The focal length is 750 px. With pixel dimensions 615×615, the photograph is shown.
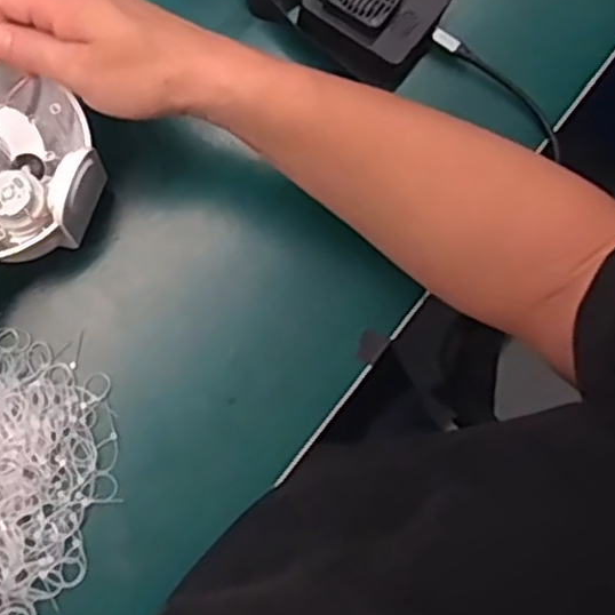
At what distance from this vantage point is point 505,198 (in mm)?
394

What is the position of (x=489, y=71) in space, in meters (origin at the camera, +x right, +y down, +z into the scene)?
(0.118, -0.157, 0.504)

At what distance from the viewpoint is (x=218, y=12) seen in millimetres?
494

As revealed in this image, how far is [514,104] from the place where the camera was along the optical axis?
1.665ft

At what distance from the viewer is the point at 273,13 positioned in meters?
0.48

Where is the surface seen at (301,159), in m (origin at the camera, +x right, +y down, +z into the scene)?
(-0.004, -0.079, 0.396)

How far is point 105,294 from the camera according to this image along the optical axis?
1.505 feet

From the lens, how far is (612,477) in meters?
0.30

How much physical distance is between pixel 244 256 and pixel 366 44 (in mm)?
156

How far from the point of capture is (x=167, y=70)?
35.0cm

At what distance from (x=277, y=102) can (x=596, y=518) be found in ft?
0.70

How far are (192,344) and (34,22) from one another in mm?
212

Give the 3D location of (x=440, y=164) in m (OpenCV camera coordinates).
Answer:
(0.066, -0.075, 0.394)

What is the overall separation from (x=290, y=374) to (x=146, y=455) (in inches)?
3.83

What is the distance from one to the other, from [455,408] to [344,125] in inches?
12.95

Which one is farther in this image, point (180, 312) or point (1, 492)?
point (180, 312)

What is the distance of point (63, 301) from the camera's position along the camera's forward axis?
0.46 metres

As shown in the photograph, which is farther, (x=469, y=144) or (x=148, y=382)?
(x=148, y=382)

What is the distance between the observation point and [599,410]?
1.106ft

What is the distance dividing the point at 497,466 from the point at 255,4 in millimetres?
314
